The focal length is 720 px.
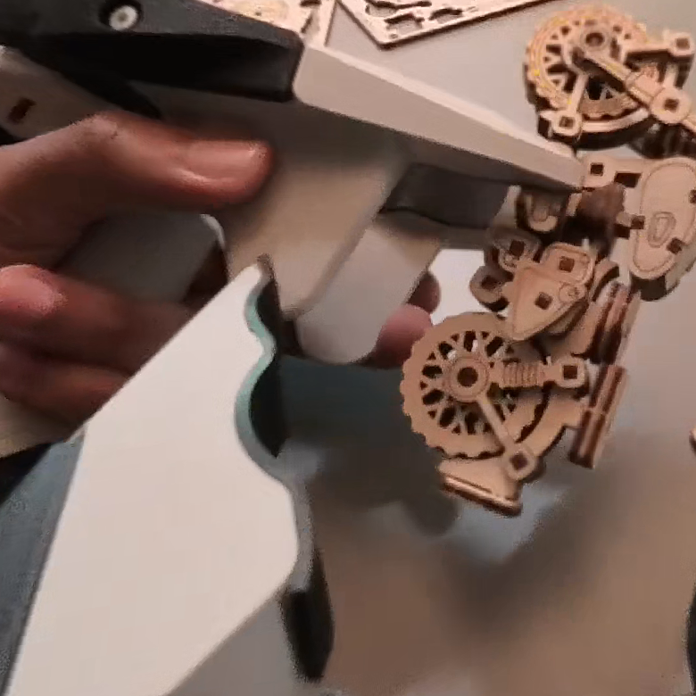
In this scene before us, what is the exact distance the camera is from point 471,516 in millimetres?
194

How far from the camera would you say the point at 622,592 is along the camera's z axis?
0.17 metres

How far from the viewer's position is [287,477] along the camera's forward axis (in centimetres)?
19.4

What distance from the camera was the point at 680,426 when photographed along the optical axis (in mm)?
197

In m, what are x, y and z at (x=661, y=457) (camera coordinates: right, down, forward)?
(0.091, 0.032, 0.193)

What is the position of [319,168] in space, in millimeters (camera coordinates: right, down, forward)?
(-4, -40, 162)

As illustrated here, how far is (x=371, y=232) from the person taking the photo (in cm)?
20.0

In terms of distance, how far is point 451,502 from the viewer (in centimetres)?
19.8

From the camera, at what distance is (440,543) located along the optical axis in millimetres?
191

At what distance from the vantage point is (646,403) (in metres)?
0.20

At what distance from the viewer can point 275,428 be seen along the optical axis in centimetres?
10.9
